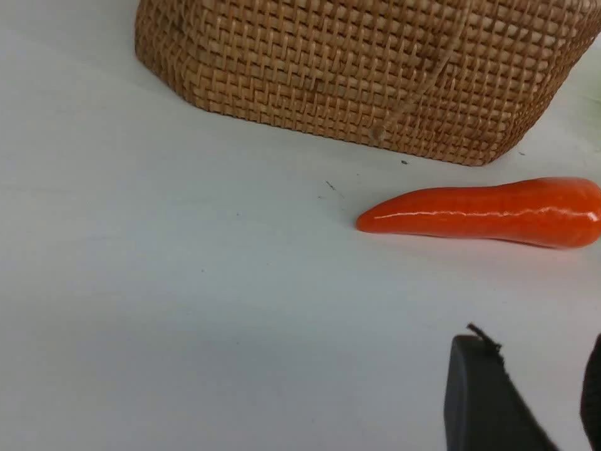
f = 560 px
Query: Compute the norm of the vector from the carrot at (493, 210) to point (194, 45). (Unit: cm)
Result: 18.1
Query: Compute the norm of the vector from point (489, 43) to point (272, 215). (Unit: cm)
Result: 14.0
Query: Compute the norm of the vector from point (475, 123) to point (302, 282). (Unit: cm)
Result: 14.3
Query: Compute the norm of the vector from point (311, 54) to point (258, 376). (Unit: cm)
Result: 17.1
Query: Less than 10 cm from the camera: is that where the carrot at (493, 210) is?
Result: no
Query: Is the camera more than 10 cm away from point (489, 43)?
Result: yes
